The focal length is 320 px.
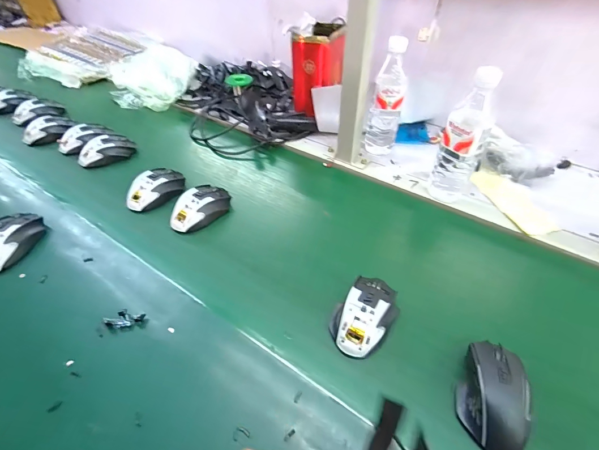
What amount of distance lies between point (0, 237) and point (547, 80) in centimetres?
102.8

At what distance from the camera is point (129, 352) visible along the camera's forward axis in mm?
409

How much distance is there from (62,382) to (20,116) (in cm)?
76.8

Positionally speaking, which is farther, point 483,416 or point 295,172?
point 295,172

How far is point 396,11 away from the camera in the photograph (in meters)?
0.685

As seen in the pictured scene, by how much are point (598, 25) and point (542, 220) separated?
1.202 feet

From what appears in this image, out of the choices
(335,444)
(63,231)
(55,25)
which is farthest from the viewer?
(55,25)

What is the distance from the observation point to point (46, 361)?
40.1 cm

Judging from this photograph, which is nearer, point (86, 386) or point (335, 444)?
point (335, 444)

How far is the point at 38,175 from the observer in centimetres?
70.2

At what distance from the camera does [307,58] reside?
0.712m

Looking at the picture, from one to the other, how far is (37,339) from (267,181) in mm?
434

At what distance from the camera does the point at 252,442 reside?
1.115ft

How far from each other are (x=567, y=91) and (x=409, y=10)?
0.359 metres

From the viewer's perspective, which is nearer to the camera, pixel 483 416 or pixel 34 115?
pixel 483 416

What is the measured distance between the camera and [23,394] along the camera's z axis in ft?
1.232

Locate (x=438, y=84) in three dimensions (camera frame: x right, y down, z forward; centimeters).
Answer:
(32.0, -32.3, 74.2)

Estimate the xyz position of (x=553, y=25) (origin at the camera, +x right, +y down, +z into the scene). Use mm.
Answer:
(481, -376, 608)

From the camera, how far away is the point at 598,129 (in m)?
0.641

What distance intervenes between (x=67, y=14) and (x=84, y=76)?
0.692 metres

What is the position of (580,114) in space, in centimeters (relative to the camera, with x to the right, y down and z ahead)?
(56.3, -22.2, 64.3)

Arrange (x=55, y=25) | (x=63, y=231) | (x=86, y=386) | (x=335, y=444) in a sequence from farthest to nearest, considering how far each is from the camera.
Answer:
(x=55, y=25), (x=63, y=231), (x=86, y=386), (x=335, y=444)

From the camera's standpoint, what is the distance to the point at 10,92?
35.12 inches
